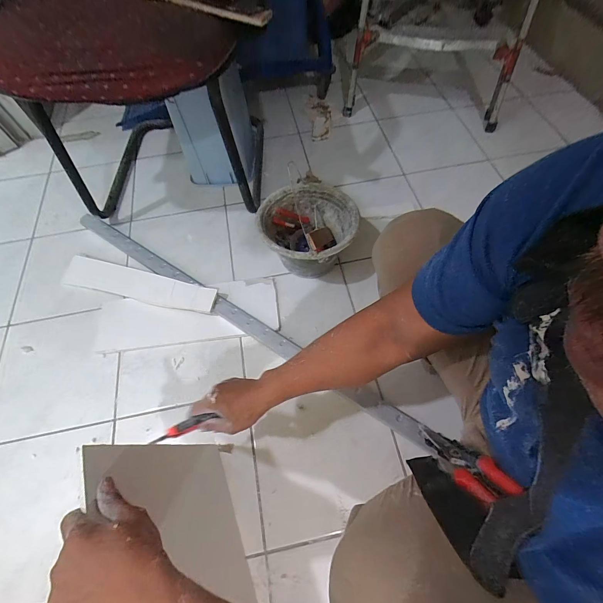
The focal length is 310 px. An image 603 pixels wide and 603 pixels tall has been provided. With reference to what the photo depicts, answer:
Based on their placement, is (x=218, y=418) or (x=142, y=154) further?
(x=142, y=154)

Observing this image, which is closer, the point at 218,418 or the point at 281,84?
the point at 218,418

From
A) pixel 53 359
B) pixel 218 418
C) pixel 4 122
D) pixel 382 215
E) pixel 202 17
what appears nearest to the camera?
pixel 218 418

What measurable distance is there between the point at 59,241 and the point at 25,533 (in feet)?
2.365

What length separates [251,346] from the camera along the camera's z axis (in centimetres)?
75.4

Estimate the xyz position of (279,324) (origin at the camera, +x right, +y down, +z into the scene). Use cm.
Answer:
(-5.5, 5.8, 77.6)

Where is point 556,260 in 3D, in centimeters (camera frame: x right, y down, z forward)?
(18.3, -2.9, 22.0)

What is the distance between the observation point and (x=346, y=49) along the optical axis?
1.421 m

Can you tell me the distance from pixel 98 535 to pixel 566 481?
392 mm

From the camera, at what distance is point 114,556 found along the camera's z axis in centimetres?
28.5

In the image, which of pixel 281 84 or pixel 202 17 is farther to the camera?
pixel 281 84

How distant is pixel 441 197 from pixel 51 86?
1.044 meters

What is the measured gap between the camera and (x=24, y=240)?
35.78 inches

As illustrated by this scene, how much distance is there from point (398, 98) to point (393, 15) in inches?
9.98

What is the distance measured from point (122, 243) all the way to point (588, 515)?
1.018 metres

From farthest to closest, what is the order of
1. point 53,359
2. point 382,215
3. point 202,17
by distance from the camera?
point 382,215 → point 53,359 → point 202,17

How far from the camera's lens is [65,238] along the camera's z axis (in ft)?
2.980

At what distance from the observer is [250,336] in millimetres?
759

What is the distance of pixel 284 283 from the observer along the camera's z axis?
0.833 meters

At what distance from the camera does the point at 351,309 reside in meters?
0.807

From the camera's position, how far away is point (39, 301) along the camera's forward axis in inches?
32.14

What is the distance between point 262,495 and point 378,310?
0.465 m

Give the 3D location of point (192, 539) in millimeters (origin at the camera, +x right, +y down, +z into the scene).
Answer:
(-196, 427, 550)
